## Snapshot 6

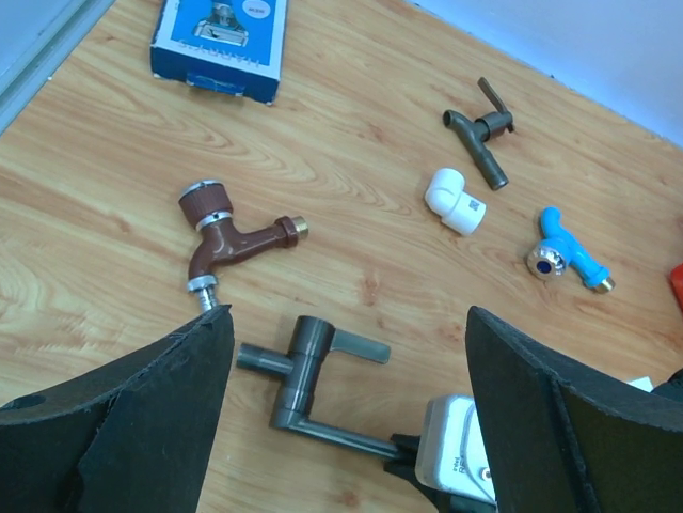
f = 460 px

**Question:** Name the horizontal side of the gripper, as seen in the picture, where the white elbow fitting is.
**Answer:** Right

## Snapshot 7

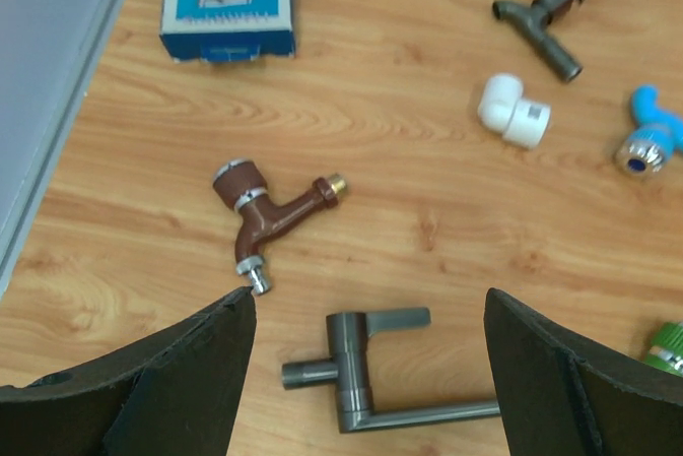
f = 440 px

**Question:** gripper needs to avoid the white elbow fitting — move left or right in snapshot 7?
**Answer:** Left

